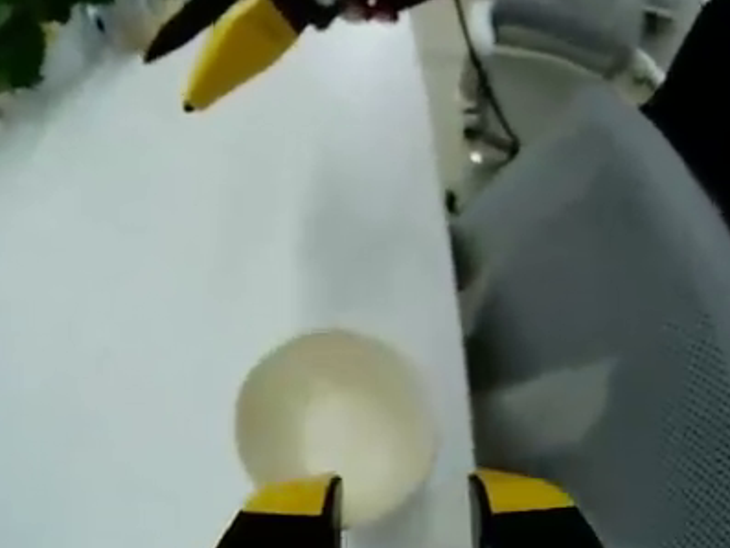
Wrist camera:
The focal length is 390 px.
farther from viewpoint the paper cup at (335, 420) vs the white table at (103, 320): the white table
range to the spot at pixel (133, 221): 12.0 inches
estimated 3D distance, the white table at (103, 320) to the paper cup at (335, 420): 9.6 inches
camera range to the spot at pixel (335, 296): 10.5 inches
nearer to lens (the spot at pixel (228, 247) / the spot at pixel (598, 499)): the spot at pixel (598, 499)
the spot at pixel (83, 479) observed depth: 8.0 inches
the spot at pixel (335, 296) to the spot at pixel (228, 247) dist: 3.7 inches
